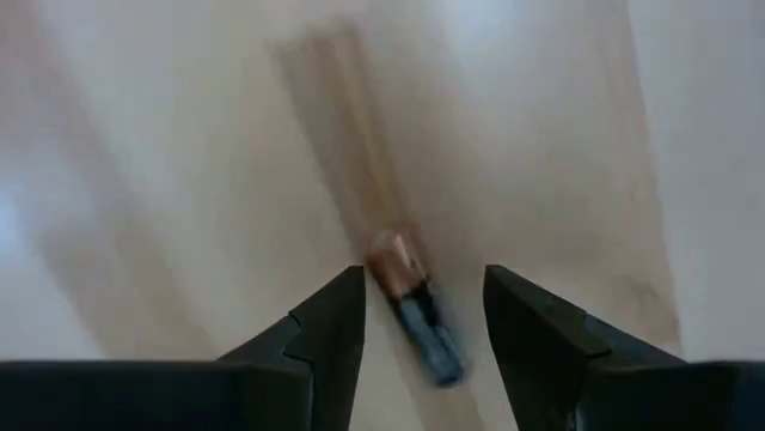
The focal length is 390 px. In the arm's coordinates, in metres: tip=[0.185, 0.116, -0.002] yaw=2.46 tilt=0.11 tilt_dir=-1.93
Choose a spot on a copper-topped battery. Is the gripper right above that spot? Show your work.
Copper-topped battery: pixel (411, 304)
Where the gripper would land: (423, 272)
Offset right in the picture ~ -0.003 m
Offset up in the picture ~ -0.011 m
Picture right, in the arm's axes = (cos(yaw), sin(yaw)) = (cos(2.46), sin(2.46)) = (-0.777, 0.630)
Picture up, in the arm's axes = (-sin(yaw), cos(yaw)) = (-0.630, -0.777)
Move = offset right * picture right + offset up * picture up = -0.003 * (-0.777, 0.630) + (-0.011) * (-0.630, -0.777) = (0.009, 0.007) m
Goal = tip + move = (0.185, 0.116) + (0.009, 0.007) = (0.194, 0.123) m
Length of the move = sqrt(0.009**2 + 0.007**2) = 0.011 m
Lined up (within 0.02 m)? 0.011 < 0.02, so yes
